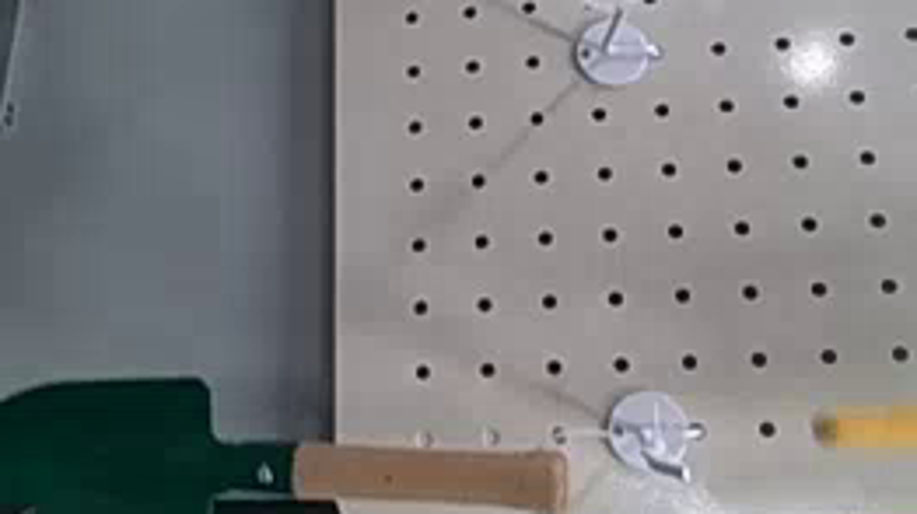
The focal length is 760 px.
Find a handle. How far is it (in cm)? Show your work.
Location: (477, 477)
Endpoints: (295, 475), (564, 484)
Size in pixels = √((564 − 295)² + (484 − 475)²) = 269 px
Actual size ≈ 8.7 cm
Depth = focal length × actual size / size in pixels = 760 × 8.7 / 269 = 24.6 cm
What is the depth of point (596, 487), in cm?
32.0
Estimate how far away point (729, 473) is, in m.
0.315
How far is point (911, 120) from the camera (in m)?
0.338
